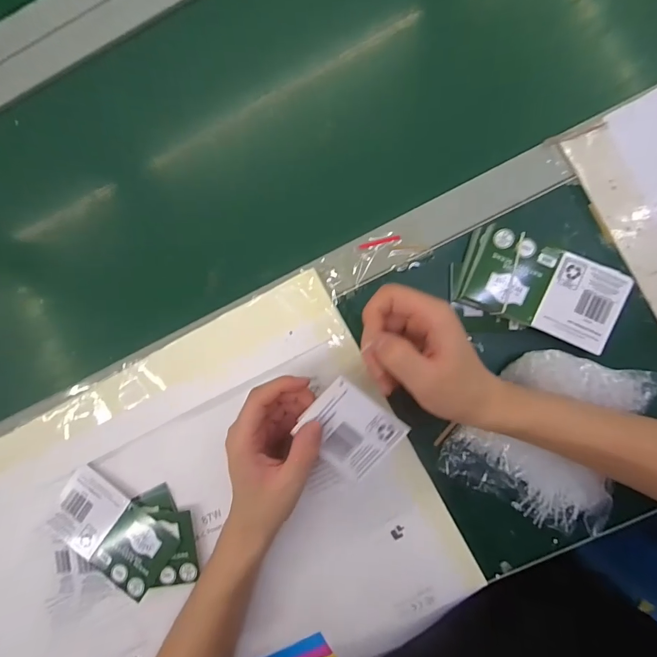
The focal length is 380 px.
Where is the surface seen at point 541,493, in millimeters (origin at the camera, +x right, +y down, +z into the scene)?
(182, 142, 330)

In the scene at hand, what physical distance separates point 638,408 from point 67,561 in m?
0.542

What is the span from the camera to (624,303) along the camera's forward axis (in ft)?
1.086

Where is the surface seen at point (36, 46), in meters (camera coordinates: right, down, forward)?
(-0.323, -0.312, 0.426)

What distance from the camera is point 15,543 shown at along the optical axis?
399mm

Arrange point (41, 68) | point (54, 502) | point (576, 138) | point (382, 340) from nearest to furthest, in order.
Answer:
point (382, 340) → point (576, 138) → point (54, 502) → point (41, 68)

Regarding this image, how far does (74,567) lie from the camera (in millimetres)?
373

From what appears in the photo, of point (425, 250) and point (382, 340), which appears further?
point (425, 250)

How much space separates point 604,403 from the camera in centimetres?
32.6

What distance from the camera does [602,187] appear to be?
1.144 feet

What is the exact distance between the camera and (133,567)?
1.198ft

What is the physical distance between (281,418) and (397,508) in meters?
0.139

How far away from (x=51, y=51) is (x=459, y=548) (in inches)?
26.61

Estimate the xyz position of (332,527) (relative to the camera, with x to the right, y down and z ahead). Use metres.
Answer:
(0.003, 0.191, 0.368)

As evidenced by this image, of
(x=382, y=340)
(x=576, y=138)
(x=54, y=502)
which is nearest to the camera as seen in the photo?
(x=382, y=340)

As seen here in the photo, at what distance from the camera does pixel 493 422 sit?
28.2 cm

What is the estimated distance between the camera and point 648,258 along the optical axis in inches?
13.51

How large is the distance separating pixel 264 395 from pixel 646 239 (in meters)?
0.360

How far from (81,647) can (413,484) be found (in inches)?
14.26

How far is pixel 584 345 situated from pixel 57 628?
1.849 feet

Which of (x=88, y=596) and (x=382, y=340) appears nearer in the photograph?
(x=382, y=340)

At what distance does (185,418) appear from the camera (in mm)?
371

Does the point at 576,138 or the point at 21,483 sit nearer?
the point at 576,138
